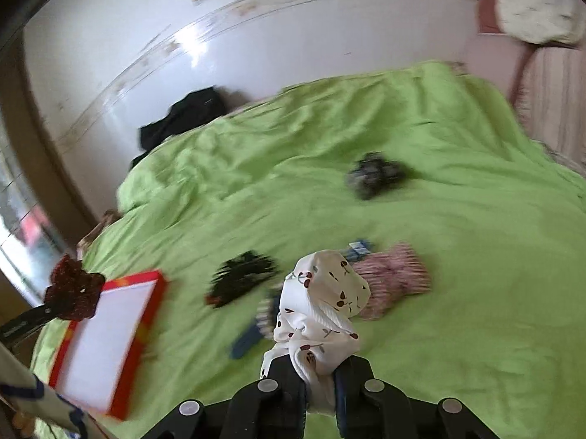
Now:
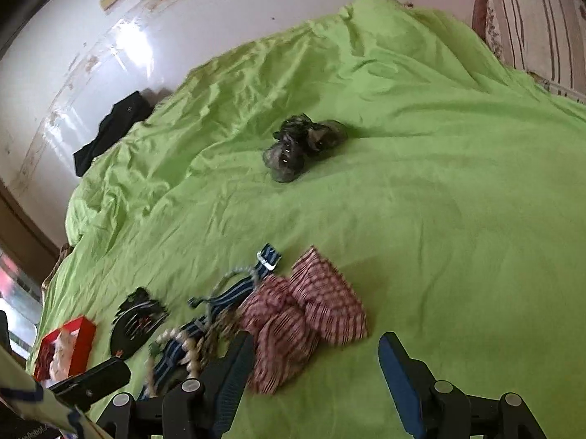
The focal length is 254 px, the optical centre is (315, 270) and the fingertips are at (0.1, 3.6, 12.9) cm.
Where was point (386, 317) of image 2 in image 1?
[441, 283]
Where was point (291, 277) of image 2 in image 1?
[389, 255]
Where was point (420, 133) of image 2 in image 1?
[458, 183]
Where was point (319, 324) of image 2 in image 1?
[407, 280]
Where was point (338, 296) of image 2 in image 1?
[417, 267]
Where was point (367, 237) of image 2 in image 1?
[425, 243]
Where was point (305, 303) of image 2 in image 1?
[397, 269]
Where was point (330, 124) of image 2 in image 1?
[398, 165]
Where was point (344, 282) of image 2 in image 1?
[420, 261]
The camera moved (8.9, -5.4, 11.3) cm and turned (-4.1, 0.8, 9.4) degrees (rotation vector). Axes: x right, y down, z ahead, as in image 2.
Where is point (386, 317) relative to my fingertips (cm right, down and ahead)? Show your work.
Match in image 1: (441, 283)
Lens distortion: small
With the camera's turn undone = (441, 283) rotated by (4.1, -0.8, -9.4) degrees = (436, 245)
Parallax in y = 245 − 317 = -72 px
Pixels from centre = 245 − 270 = -25 px
Depth = (focal length × move down − pixels from centre × move ahead) ÷ parallax = (254 × (-5.4) − (-25) × 11.3) ÷ (-72) = (-1371.6 − (-282.5)) ÷ (-72) = -1089.1 ÷ (-72) = 15.1 cm
Right of the camera ≈ 4.4 cm
Down from the camera ≈ 2.9 cm
Offset = (right, down, depth) − fingertips = (4.4, 2.9, 15.1) − (0.1, 3.6, 12.9) = (4.3, -0.7, 2.2) cm
If I closed now, would that point be between the fingertips? no
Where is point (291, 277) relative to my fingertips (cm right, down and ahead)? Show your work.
Match in image 1: (389, 255)
Lens distortion: small
With the camera's turn undone = (389, 255) rotated by (4.1, -0.8, -9.4) degrees = (381, 225)
Parallax in x = 381 − 291 = 90 px
Pixels from centre = 381 − 315 = 66 px
Depth = (focal length × move right − pixels from centre × move ahead) ÷ parallax = (254 × 8.9 − 66 × 11.3) ÷ 90 = (2260.6 − 745.8) ÷ 90 = 1514.8 ÷ 90 = 16.8 cm
Right of the camera = (x − centre x) × depth ÷ focal length = (291 − 315) × 16.8 ÷ 254 = -1.6 cm
Down from the camera = (y − centre y) × depth ÷ focal length = (277 − 270) × 16.8 ÷ 254 = 0.5 cm
Offset = (right, down, depth) − fingertips = (-1.6, 0.5, 16.8) − (0.1, 3.6, 12.9) = (-1.7, -3.1, 3.9) cm
If I closed now, would that point be between the fingertips? no
